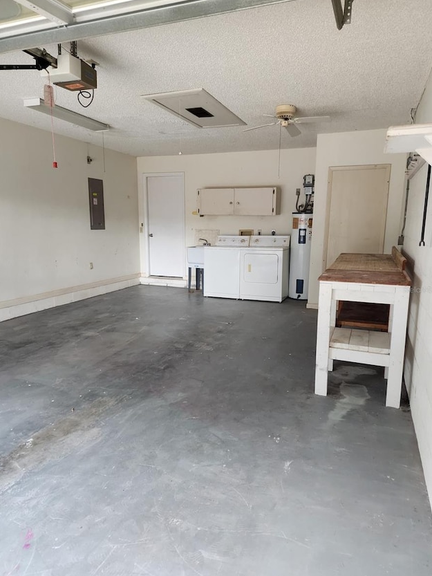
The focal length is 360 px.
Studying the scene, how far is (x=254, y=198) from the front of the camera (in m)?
6.20

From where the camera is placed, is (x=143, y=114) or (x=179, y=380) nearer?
(x=179, y=380)

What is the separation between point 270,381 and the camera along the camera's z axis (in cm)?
295

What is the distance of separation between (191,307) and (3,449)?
11.7ft

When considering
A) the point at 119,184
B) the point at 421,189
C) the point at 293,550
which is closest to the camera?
the point at 293,550

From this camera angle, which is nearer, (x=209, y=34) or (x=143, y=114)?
(x=209, y=34)

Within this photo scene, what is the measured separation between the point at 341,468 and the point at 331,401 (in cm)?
74

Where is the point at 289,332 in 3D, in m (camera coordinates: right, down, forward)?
(0.89, 0.54, 4.25)

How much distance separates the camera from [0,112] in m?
4.24

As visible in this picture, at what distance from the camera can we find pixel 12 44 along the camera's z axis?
206 cm

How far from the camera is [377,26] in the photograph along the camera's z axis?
2.25m

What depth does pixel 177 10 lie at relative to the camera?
1.73 meters

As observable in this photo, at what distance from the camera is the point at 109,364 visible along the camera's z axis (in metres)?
3.29

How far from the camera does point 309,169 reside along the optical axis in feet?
19.7

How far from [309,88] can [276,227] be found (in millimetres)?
3178

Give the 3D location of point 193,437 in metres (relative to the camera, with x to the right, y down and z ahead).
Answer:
(-0.14, 0.92, 2.19)

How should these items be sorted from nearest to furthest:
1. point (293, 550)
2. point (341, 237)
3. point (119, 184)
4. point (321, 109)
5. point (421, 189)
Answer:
point (293, 550) < point (421, 189) < point (321, 109) < point (341, 237) < point (119, 184)

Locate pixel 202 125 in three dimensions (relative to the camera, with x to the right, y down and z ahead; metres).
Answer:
(-0.18, -2.08, 4.56)

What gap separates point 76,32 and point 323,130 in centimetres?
370

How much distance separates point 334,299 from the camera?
2.62 m

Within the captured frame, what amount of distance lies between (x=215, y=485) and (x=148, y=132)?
15.4 ft

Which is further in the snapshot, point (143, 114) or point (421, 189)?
point (143, 114)

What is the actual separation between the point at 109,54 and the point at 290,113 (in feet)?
6.51
